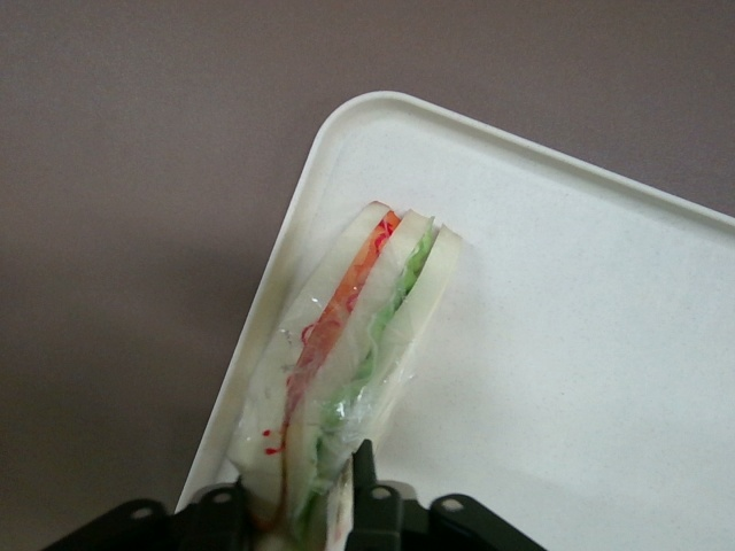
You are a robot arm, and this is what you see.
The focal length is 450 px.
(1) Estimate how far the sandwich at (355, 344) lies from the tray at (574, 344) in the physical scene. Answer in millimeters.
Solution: The actual distance between the tray at (574, 344) and the sandwich at (355, 344) is close to 120 mm.
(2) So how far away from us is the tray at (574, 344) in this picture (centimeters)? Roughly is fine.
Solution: In camera coordinates, the tray at (574, 344) has a depth of 21 cm.
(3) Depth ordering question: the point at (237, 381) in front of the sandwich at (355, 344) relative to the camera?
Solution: No.
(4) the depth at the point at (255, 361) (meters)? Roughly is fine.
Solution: Relative to the camera, the point at (255, 361) sits at a depth of 0.23 m.
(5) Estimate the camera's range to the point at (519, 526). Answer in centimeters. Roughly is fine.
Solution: Relative to the camera, the point at (519, 526) sits at a depth of 22 cm.
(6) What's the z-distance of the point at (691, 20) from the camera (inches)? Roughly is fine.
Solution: The point at (691, 20) lies at roughly 8 in from the camera.
